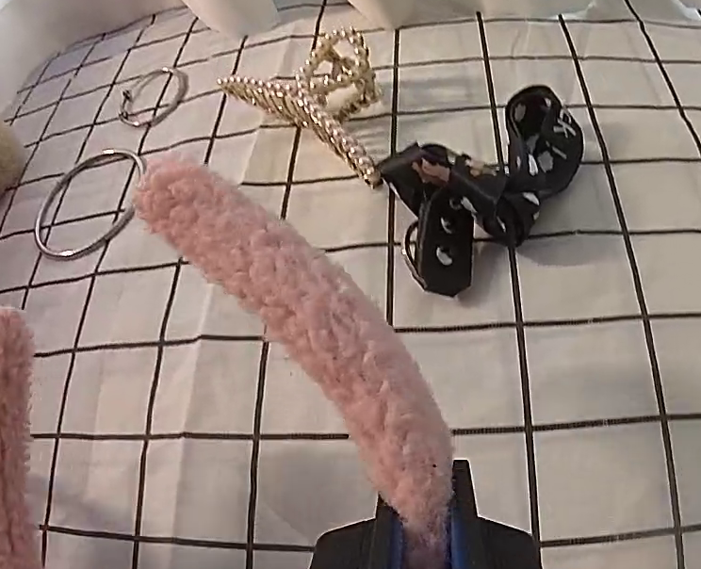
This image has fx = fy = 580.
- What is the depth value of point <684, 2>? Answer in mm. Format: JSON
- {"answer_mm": 288}
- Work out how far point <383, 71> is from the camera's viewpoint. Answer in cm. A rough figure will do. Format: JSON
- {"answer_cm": 30}
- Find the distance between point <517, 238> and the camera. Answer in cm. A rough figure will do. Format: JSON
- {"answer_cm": 21}
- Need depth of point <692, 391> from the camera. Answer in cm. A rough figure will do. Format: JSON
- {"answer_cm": 18}
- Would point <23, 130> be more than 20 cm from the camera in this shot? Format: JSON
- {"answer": true}
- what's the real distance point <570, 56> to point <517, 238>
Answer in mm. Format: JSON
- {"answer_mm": 141}
